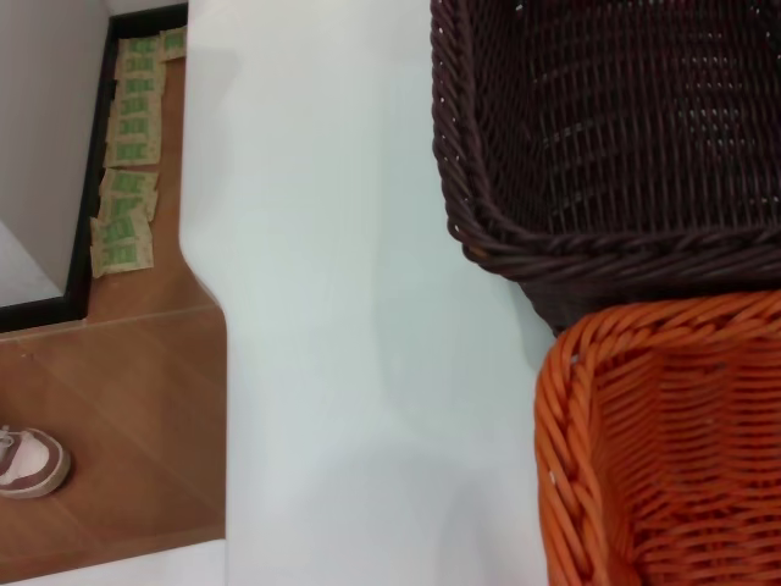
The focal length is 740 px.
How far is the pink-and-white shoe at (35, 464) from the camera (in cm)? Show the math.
Actual size: about 10.7 cm
Edge pixels: (35, 429), (35, 497)
Size in pixels = 497 - 429 = 68 px
Depth = focal length * actual size / size in pixels = 740 * 10.7 / 68 = 116.4 cm
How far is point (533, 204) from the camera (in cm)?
34.5
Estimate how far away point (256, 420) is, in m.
0.316
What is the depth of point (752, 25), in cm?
40.6
